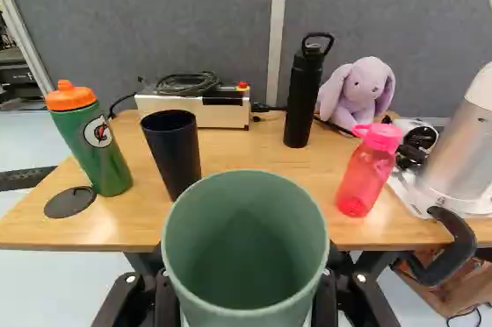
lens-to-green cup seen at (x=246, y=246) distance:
6.2 in
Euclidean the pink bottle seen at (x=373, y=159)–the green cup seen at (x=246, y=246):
11.0 in
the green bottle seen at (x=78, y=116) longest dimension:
8.7 in
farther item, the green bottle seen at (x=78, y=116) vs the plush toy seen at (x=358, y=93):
the plush toy
